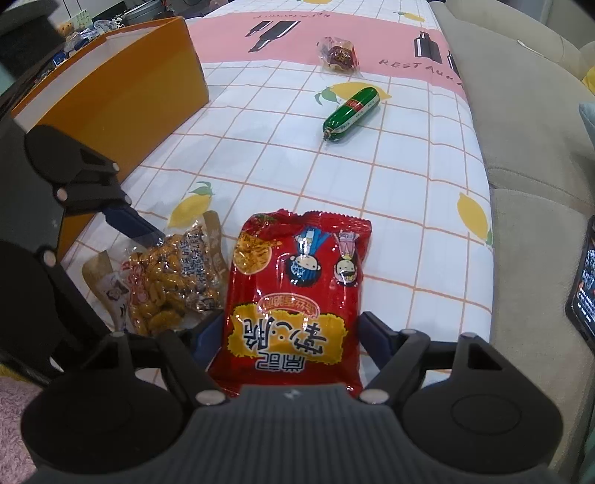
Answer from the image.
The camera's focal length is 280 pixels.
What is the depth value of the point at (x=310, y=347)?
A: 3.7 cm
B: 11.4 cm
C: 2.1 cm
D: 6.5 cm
B: 11.4 cm
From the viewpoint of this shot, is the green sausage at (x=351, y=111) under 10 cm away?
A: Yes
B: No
B: No
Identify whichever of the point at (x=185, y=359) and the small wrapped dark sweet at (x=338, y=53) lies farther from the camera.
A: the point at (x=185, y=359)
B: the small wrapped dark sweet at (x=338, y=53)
B: the small wrapped dark sweet at (x=338, y=53)
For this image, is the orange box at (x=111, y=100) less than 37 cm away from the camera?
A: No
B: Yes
B: Yes
